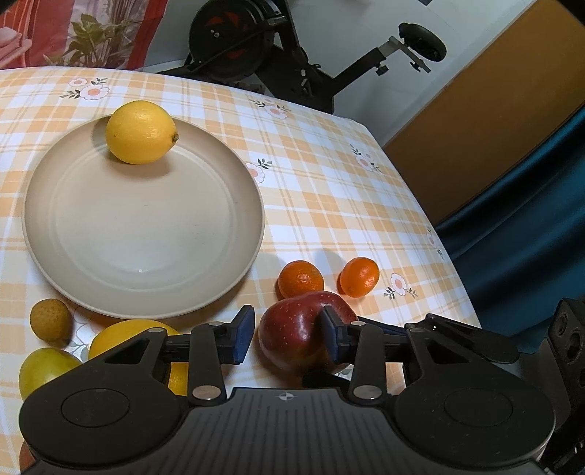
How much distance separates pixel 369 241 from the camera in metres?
0.331

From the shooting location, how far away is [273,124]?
1.192ft

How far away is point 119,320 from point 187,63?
1.548 m

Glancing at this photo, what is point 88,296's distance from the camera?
13.2 centimetres

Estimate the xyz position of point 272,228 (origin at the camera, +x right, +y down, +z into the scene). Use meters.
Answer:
(-0.013, -0.018, 0.261)

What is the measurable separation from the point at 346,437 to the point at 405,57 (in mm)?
1415

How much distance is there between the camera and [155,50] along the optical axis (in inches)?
39.78

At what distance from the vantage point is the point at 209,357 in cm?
7.7

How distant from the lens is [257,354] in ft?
0.626

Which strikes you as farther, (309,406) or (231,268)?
(231,268)

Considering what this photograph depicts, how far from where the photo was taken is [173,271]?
18.6 cm

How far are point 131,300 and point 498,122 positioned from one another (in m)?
0.897

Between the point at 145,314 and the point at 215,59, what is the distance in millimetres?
1346

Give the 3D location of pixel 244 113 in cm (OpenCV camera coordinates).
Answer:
(-5.8, -18.5, 34.3)

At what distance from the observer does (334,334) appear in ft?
0.367

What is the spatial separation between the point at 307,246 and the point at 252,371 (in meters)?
0.135

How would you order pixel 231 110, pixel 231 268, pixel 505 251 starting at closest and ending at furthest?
pixel 231 268
pixel 231 110
pixel 505 251

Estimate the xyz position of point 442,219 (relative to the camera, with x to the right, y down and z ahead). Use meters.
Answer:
(0.526, -0.094, 0.813)

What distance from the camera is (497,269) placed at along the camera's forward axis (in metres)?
0.516

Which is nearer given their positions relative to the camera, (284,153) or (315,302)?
(315,302)

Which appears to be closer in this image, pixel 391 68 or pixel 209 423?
pixel 209 423

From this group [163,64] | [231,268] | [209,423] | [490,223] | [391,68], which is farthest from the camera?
[163,64]

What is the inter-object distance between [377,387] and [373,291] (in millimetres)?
238
